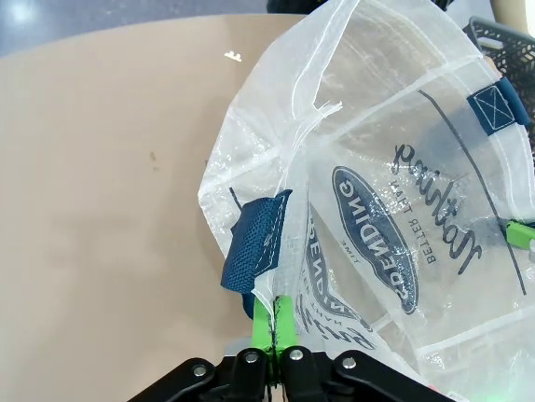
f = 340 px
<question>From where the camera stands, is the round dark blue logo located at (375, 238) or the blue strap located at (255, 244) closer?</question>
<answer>the blue strap</answer>
